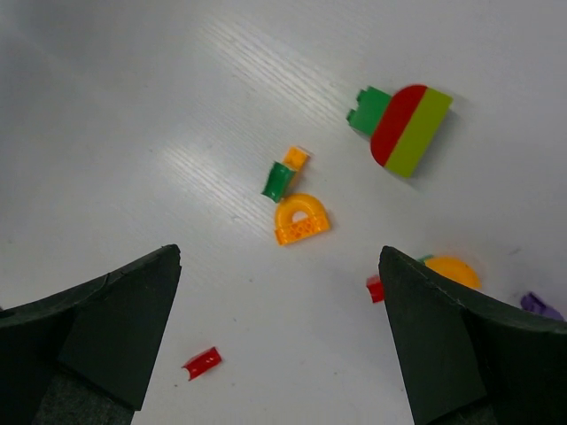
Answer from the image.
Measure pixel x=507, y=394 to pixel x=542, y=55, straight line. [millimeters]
About 275 mm, straight-line.

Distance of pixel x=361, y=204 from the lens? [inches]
That's 11.6 in.

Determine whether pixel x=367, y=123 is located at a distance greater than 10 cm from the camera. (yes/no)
Yes.

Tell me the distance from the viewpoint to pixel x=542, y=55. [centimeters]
It's about 24.8 cm away.

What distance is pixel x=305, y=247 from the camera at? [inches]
It's 12.2 in away.

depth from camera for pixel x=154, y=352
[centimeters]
About 12.4 cm from the camera.

